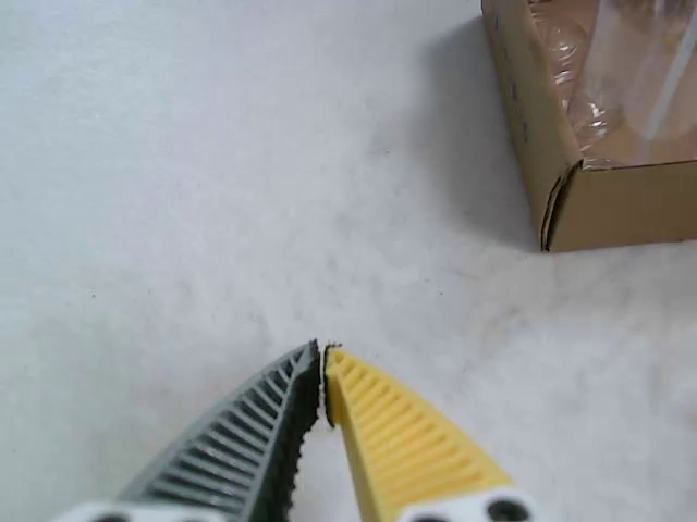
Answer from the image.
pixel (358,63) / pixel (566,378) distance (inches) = 7.8
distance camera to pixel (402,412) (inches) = 4.2
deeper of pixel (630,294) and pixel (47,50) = pixel (47,50)
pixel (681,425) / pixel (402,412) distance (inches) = 4.5
